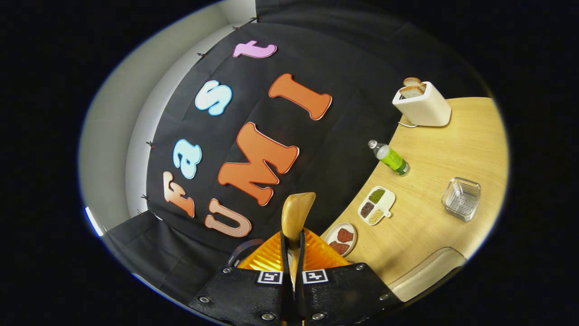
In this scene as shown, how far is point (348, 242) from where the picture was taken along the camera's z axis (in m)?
0.506

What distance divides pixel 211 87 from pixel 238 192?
0.671 metres

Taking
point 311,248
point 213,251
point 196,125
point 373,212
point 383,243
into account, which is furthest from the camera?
point 213,251

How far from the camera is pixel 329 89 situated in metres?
0.602

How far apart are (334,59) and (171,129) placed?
1.065 metres

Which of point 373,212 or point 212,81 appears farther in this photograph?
point 212,81

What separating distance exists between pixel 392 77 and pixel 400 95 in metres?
0.371

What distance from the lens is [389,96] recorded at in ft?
1.933

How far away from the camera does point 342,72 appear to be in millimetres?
570

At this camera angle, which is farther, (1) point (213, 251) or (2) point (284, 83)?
(1) point (213, 251)

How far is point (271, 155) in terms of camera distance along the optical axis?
25.92 inches

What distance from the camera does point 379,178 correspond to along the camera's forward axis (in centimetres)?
59.0

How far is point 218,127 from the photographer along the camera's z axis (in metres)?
0.634

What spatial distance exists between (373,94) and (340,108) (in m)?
0.239

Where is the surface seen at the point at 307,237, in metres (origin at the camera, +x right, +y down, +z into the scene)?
(0.015, 0.074, 0.116)

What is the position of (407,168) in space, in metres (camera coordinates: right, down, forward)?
(0.440, 0.011, 0.414)

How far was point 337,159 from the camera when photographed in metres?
0.674

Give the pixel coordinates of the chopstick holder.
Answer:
(461,198)
